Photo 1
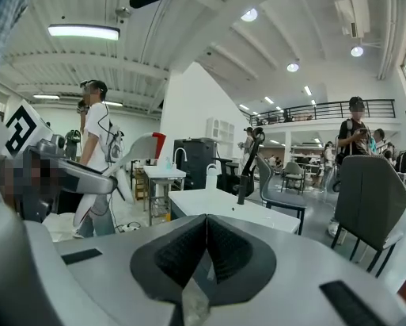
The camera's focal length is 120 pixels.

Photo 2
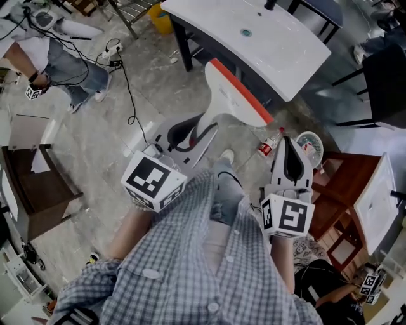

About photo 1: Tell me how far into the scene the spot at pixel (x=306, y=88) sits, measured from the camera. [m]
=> 3.96 m
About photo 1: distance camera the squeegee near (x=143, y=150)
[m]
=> 0.16 m
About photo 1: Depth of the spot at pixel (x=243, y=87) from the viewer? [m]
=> 6.14 m
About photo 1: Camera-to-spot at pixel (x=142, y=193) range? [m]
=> 2.43 m
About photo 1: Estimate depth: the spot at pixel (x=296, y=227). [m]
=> 0.42 m
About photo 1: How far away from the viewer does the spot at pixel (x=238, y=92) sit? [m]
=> 6.41 m
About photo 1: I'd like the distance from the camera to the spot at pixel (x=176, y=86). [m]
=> 2.08 m
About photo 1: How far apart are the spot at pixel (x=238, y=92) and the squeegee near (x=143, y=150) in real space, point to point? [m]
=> 7.89 m
